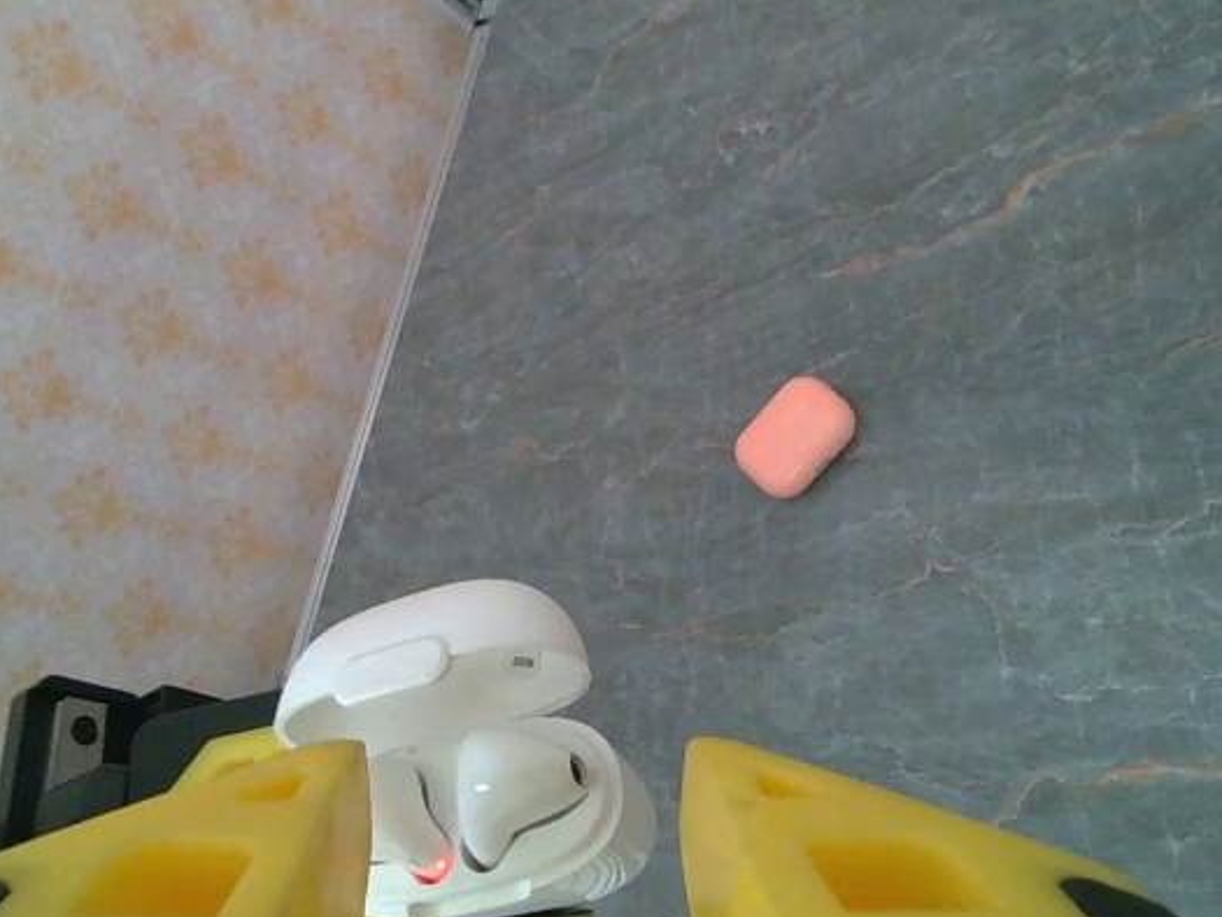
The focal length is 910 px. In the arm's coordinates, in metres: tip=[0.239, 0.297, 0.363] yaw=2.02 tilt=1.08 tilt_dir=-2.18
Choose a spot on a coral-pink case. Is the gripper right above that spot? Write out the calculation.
Coral-pink case: pixel (794, 438)
Spot straight below the gripper: (1170, 825)
Offset right in the image ≈ -0.112 m
Offset up in the image ≈ 0.178 m
Image right, in the arm's axes = (cos(yaw), sin(yaw)) = (cos(2.02), sin(2.02)) = (-0.434, 0.901)
Image up, in the arm's axes = (-sin(yaw), cos(yaw)) = (-0.901, -0.434)
Move = offset right × image right + offset up × image up = -0.112 × (-0.434, 0.901) + 0.178 × (-0.901, -0.434) = (-0.112, -0.178) m
New position = tip + move = (0.239, 0.297) + (-0.112, -0.178) = (0.127, 0.119) m
Length of the move = √((-0.112)² + (-0.178)²) = 0.210 m
Lined up (within 0.02 m)? 0.210 ≥ 0.02, so no
